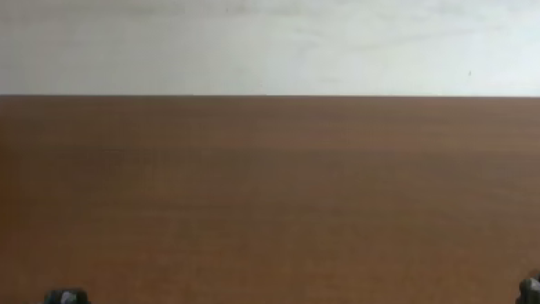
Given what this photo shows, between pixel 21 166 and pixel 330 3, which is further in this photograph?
pixel 330 3

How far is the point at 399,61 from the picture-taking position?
1.907 ft

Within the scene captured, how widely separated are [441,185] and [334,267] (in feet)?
0.488

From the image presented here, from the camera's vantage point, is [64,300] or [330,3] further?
[330,3]

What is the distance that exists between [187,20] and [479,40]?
38.1 cm

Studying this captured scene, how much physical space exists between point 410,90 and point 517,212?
26.5 centimetres

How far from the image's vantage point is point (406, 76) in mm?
589

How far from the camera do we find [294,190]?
431mm

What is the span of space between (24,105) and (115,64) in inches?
5.70

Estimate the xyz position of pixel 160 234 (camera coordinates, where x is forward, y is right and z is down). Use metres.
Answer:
(0.393, -0.092, 0.070)

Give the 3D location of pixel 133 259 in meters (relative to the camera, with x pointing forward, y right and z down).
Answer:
(0.369, -0.108, 0.085)

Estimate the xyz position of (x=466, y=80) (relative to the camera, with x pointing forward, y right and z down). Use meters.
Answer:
(0.576, 0.261, -0.095)

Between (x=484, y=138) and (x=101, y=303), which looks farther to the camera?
(x=484, y=138)

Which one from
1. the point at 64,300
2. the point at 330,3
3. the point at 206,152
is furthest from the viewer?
the point at 330,3

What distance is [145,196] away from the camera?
0.444 m

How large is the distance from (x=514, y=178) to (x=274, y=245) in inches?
9.56

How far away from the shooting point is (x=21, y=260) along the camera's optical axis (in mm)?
380

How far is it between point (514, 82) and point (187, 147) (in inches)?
16.81

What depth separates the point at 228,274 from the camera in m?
0.344

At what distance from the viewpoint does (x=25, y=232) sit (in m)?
0.411

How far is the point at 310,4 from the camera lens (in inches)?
22.30

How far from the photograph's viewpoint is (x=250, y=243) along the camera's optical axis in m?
0.371

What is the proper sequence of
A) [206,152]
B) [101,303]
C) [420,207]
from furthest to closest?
[206,152], [420,207], [101,303]
